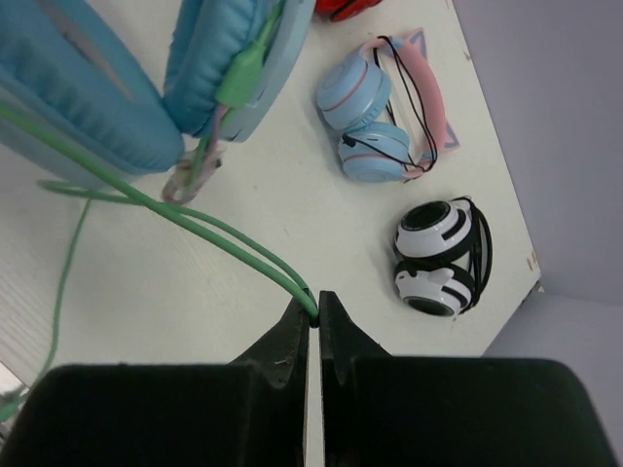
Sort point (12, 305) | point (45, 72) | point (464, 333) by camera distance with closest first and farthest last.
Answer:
point (45, 72) < point (12, 305) < point (464, 333)

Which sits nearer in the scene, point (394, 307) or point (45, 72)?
point (45, 72)

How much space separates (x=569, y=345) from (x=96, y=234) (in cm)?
72.6

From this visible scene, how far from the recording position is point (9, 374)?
0.306 m

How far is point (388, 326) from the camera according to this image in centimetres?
53.2

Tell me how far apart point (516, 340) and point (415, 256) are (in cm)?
38.2

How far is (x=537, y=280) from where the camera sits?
0.757 meters

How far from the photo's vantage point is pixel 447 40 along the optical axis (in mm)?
566

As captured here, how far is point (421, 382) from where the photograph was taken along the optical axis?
0.033 meters

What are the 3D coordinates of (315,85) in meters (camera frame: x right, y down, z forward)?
(-0.001, -0.177, 0.448)

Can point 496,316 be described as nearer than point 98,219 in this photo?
No

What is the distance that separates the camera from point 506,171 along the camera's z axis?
0.664 meters

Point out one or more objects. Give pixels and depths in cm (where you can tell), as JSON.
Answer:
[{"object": "green plug", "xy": [238, 73], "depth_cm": 17.2}, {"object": "pale-green cable", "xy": [204, 233]}]

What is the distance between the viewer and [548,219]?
670 mm

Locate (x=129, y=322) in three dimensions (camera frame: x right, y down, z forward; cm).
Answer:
(-17.3, 8.0, 35.3)

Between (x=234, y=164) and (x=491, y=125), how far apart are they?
0.458 meters

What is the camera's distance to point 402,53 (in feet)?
1.602

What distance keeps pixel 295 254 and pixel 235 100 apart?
278 millimetres
